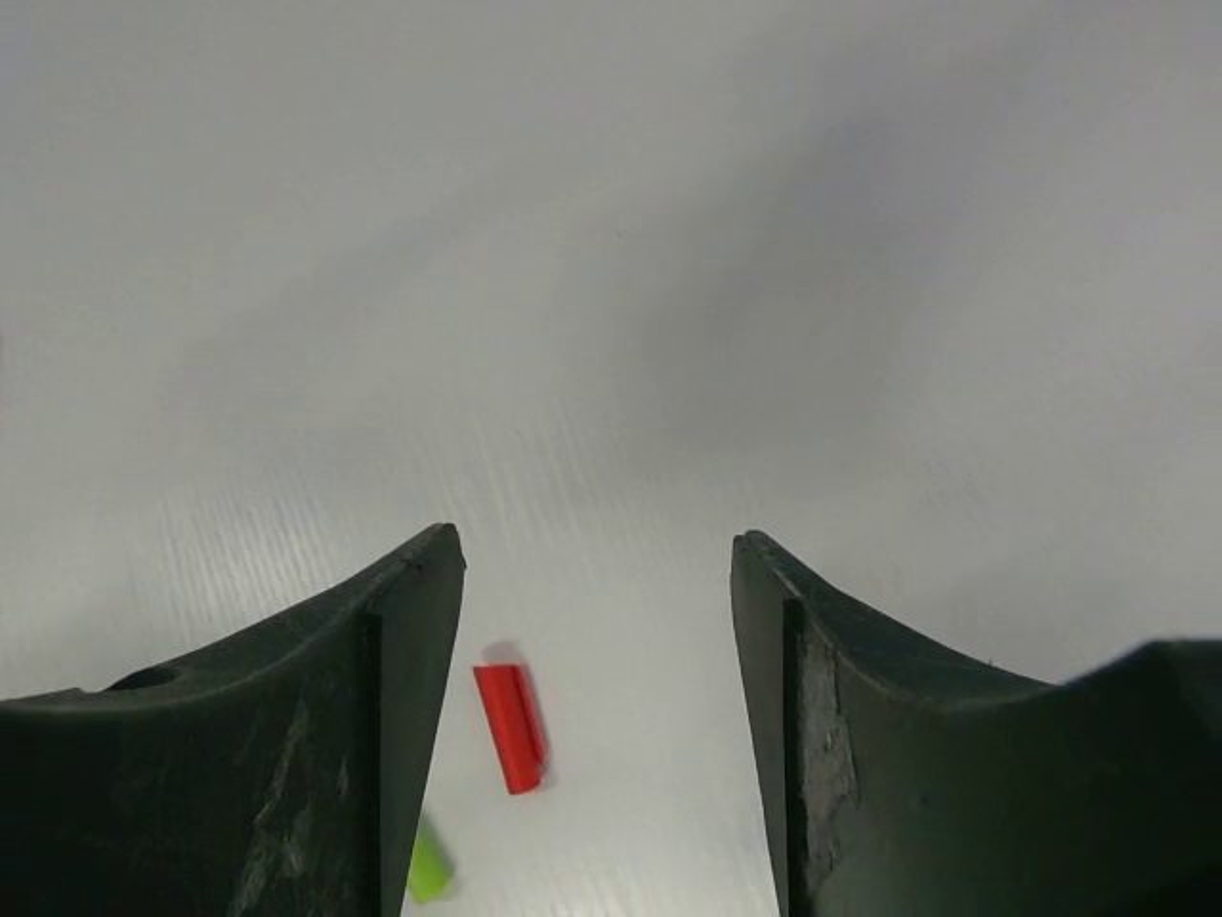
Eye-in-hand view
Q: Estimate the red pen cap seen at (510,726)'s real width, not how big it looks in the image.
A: ~16 millimetres
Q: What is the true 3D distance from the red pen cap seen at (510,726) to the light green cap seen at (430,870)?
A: ~52 millimetres
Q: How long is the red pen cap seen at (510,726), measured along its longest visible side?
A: ~40 millimetres
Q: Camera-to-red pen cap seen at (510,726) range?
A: ~239 millimetres
